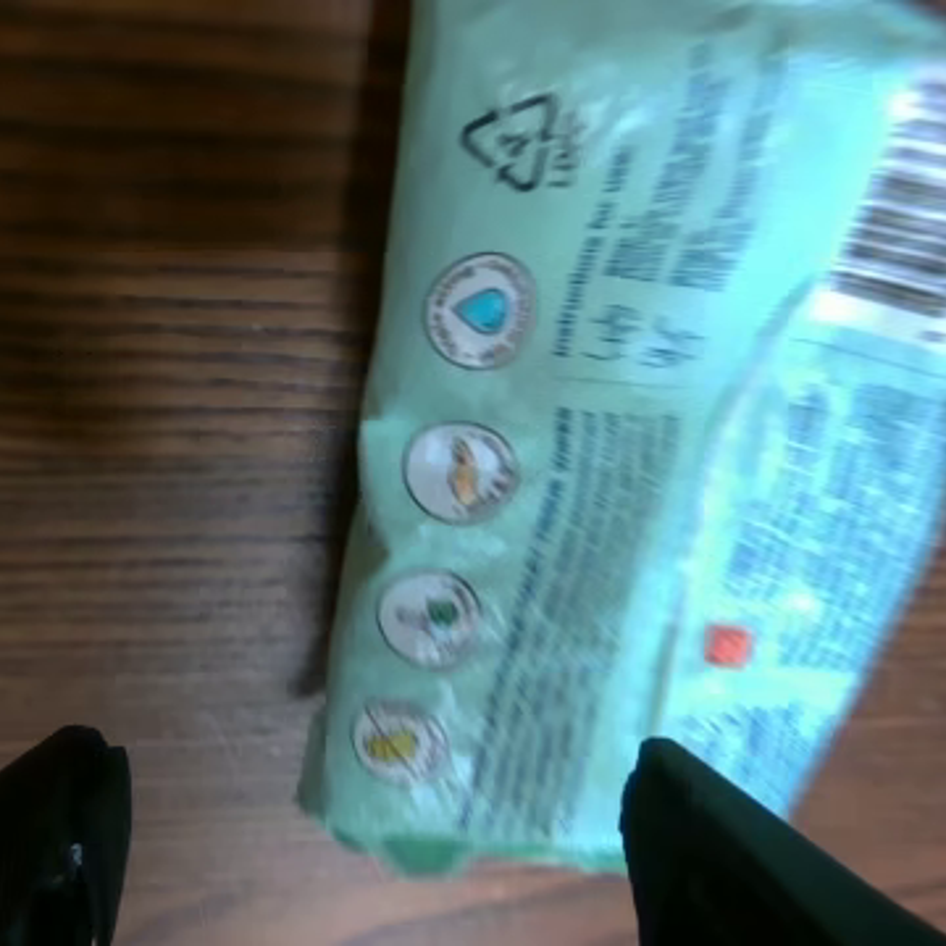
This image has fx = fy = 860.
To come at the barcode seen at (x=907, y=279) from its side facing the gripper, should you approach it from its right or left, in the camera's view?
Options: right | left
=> left
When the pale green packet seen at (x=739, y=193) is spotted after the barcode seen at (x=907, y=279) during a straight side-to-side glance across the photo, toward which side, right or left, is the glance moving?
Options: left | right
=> left
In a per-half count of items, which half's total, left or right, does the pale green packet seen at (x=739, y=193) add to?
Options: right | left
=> right
